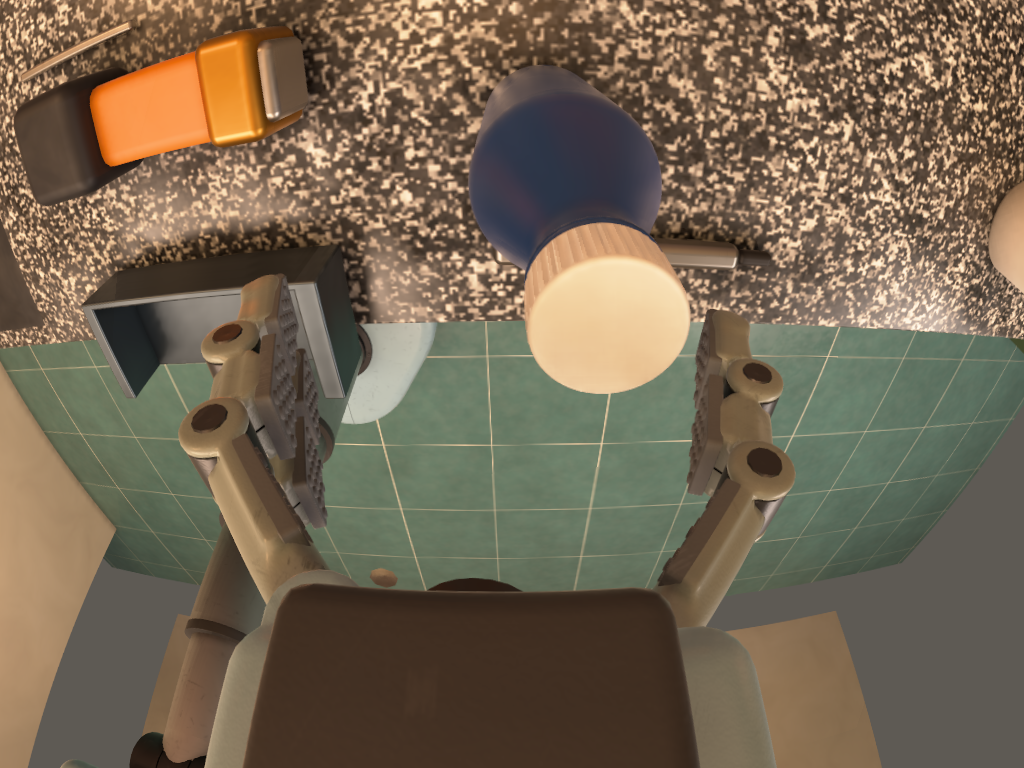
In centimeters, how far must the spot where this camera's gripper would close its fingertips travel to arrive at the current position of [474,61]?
18.9

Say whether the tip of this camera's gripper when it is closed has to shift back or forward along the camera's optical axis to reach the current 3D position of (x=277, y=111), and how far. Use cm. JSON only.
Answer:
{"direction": "forward", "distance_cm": 6.3}

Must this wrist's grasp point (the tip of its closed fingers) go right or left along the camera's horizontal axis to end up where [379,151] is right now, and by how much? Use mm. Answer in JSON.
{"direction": "left", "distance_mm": 75}

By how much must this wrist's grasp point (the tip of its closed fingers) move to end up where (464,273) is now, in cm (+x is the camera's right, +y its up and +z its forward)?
(-2.8, 5.8, 18.3)

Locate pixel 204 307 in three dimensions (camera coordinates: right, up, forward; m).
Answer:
(-0.229, 0.057, 0.329)

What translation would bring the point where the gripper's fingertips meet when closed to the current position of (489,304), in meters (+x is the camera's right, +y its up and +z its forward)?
(-0.012, 0.039, 0.199)

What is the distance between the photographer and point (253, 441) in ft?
0.291

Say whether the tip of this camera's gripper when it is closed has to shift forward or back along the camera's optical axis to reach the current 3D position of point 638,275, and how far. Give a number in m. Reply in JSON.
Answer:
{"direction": "back", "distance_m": 0.058}

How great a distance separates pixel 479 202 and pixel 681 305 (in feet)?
0.277

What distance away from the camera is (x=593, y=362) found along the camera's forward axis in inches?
3.90

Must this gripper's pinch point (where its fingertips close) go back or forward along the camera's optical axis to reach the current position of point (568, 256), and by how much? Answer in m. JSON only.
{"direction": "back", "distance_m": 0.055}

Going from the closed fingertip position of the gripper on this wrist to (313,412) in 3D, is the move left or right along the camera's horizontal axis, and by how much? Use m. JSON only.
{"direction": "left", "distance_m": 0.055}

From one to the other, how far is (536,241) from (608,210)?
0.019m

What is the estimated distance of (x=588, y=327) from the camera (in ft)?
0.307

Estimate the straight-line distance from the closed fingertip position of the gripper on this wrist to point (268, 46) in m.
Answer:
0.189

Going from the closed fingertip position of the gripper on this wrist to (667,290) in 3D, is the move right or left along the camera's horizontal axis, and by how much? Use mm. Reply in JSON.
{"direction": "right", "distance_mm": 32}

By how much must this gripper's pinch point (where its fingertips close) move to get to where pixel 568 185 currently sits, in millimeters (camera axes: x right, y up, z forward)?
(17, 34, -28)

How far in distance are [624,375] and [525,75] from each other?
173mm

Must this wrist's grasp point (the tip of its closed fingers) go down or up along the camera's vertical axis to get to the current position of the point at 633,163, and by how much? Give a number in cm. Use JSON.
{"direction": "up", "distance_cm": 4.6}

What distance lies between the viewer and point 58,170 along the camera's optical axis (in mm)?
192
